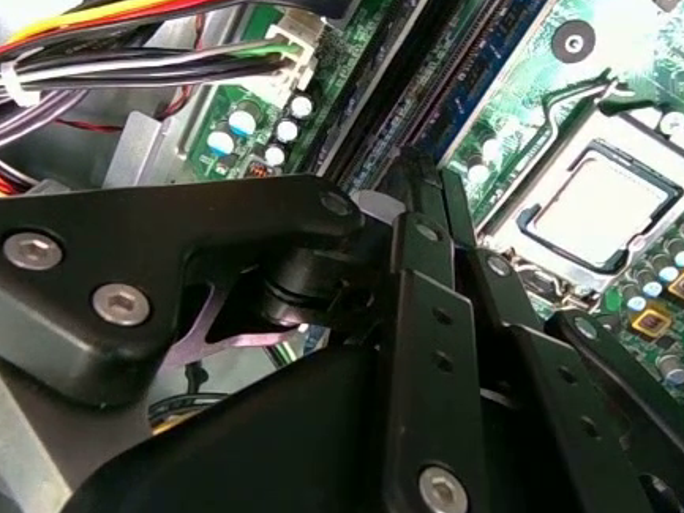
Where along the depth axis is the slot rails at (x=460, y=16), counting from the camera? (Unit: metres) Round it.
0.16m
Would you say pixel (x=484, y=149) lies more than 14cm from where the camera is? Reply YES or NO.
YES
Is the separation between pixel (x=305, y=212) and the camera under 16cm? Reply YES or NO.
YES
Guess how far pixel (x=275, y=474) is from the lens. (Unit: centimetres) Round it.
7cm
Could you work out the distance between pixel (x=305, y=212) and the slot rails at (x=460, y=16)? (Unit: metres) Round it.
0.08m
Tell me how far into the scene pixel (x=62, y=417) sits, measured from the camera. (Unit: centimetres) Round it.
7cm
